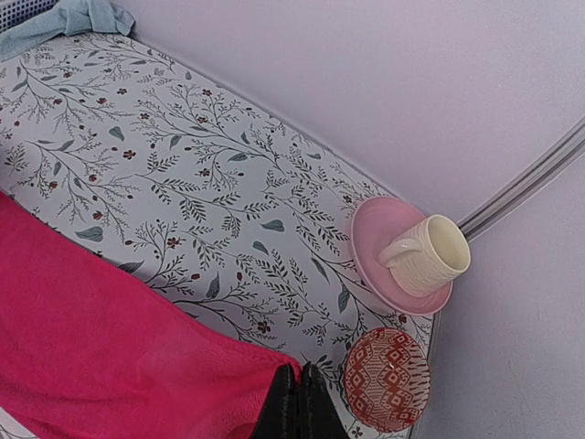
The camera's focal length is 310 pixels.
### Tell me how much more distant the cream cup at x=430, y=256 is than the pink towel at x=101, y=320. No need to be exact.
0.12m

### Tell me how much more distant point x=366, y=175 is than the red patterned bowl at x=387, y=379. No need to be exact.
0.22m

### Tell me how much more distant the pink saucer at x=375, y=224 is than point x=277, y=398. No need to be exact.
0.39m

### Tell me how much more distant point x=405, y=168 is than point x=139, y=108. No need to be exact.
0.11m

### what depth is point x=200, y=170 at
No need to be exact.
0.40m

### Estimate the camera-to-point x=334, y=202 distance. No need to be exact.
0.47m

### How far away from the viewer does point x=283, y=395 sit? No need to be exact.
0.07m

